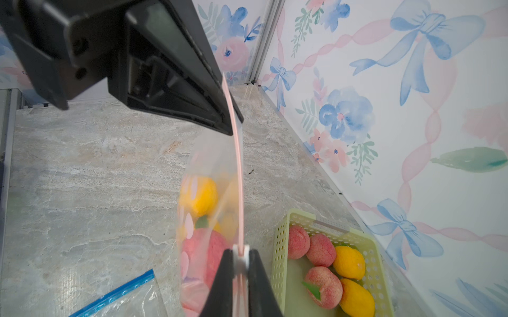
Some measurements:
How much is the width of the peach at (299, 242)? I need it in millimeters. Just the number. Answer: 48
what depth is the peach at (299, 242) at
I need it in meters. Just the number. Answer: 0.366
